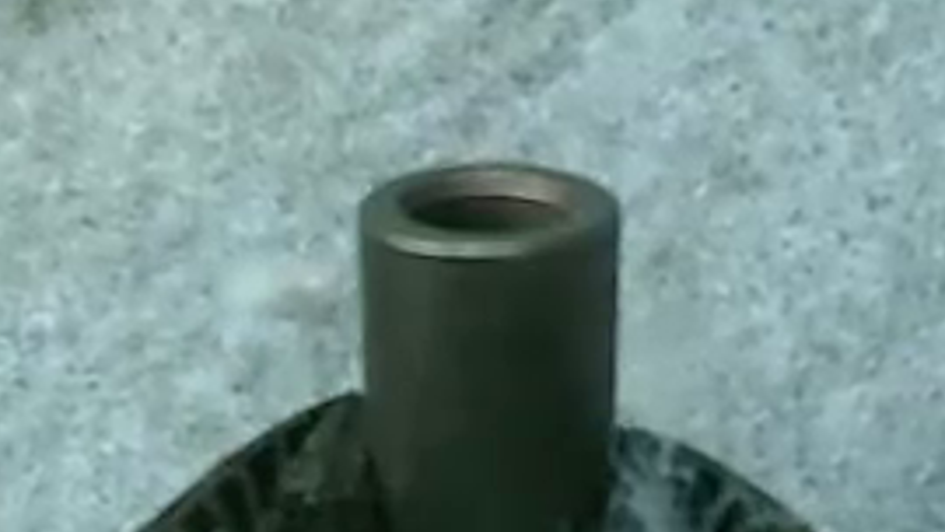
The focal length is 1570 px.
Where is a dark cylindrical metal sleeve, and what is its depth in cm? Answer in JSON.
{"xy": [488, 260], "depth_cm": 10.3}
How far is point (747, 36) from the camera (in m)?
0.159
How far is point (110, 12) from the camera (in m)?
0.175
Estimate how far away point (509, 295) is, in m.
0.103
